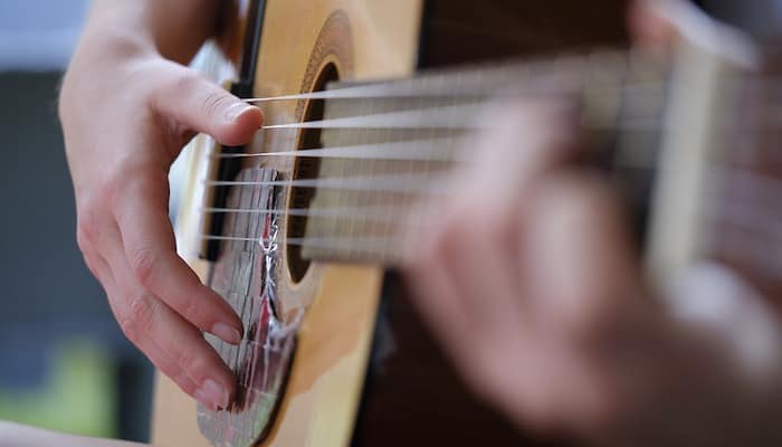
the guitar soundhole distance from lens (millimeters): 678
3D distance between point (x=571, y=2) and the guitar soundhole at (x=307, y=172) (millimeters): 153
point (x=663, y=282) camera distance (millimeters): 459
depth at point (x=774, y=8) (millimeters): 584
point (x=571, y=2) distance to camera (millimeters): 592
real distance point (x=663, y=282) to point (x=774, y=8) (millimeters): 174
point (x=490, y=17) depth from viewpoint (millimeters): 604
